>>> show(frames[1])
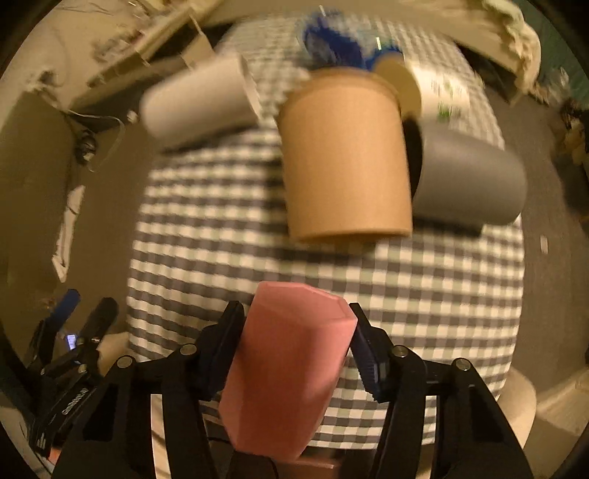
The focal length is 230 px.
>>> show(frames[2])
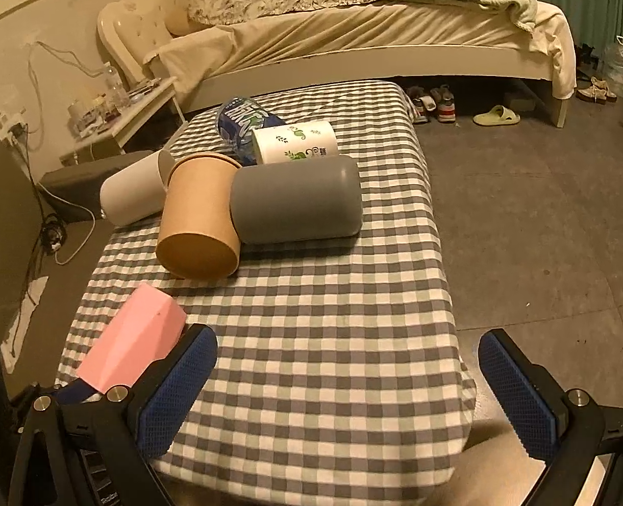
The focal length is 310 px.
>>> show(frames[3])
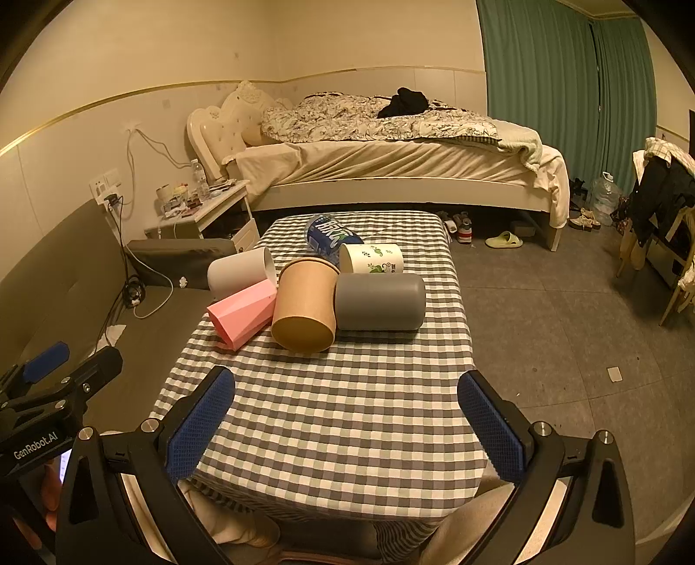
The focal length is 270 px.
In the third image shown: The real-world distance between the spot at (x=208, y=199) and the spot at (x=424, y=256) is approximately 1071 mm.
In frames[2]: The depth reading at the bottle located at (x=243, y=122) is 337 mm.
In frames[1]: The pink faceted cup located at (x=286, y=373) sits 83 mm from the camera.
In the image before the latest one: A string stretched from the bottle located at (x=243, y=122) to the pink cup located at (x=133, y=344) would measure 263 mm.
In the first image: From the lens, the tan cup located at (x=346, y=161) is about 99 mm away.
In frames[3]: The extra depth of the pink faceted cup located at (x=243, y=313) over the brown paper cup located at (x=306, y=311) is 42 mm.
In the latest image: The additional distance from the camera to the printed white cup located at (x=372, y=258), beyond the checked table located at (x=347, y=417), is 112 mm.
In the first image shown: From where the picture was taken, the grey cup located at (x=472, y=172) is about 99 mm away.
